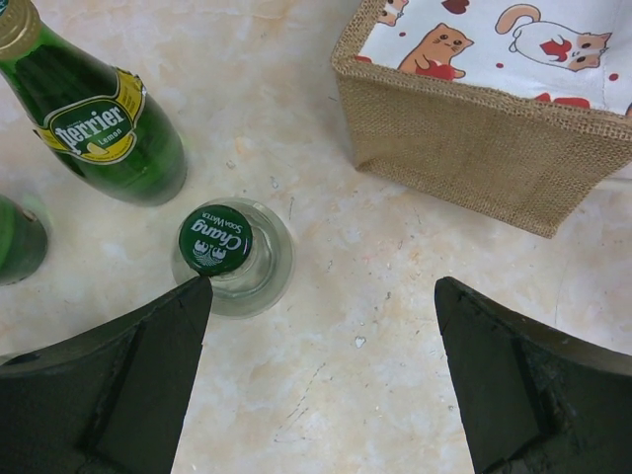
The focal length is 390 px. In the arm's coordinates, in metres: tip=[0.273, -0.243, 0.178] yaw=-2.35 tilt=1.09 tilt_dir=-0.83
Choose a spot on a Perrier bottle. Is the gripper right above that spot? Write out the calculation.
Perrier bottle: at (98, 122)
Spot straight below the gripper: (306, 305)
Offset right in the picture ≈ -0.108 m
Offset up in the picture ≈ 0.081 m
Picture right, in the arm's axes = (cos(yaw), sin(yaw)) = (cos(-2.35), sin(-2.35)) = (-0.703, -0.711)
Picture up, in the arm's axes = (-sin(yaw), cos(yaw)) = (0.711, -0.703)
Move = offset right × picture right + offset up × picture up = -0.108 × (-0.703, -0.711) + 0.081 × (0.711, -0.703) = (0.134, 0.020) m
New position = tip + move = (0.273, -0.243) + (0.134, 0.020) = (0.407, -0.223) m
Distance to move = √(0.134² + 0.020²) = 0.135 m
Lined up (within 0.02 m)? 0.135 ≥ 0.02, so no
